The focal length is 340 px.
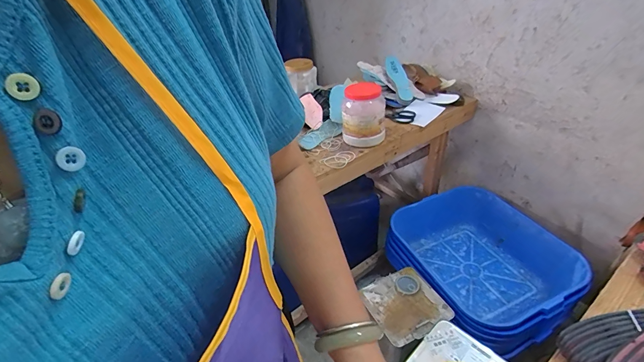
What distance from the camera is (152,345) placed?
167 mm

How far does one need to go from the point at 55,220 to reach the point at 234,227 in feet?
0.257

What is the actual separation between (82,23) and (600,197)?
57.22 inches

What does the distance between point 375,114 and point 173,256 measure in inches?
38.44

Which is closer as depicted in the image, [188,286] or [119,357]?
[119,357]

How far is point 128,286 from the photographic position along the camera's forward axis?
0.514 ft

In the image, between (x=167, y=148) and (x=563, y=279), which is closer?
(x=167, y=148)

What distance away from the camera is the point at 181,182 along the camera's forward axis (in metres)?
0.168

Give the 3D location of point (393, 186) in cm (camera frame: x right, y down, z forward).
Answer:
(37.7, 3.0, 176.1)

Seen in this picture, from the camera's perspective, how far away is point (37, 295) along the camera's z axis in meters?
0.127

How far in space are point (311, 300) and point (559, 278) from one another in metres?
1.242

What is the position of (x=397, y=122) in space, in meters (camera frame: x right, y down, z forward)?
(0.282, -0.217, 1.250)

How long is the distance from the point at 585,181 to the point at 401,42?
998mm

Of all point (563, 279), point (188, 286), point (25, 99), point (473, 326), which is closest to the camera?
point (25, 99)

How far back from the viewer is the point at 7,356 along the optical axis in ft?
0.390

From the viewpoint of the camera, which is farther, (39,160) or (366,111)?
(366,111)

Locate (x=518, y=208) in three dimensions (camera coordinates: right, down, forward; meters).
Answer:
(0.825, 0.118, 1.413)

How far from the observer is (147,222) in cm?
16.2

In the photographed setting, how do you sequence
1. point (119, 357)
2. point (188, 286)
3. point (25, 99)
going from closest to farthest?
point (25, 99) → point (119, 357) → point (188, 286)

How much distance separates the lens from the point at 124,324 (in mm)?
155

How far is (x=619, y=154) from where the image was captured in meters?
1.046

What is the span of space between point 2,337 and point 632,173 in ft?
4.648

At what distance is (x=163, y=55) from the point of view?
16.7 centimetres
